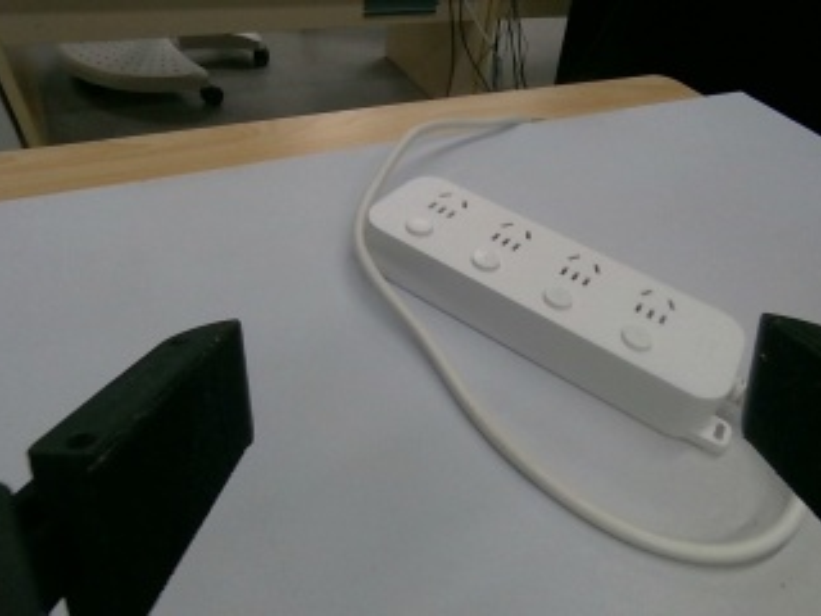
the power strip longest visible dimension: 19.8 cm.
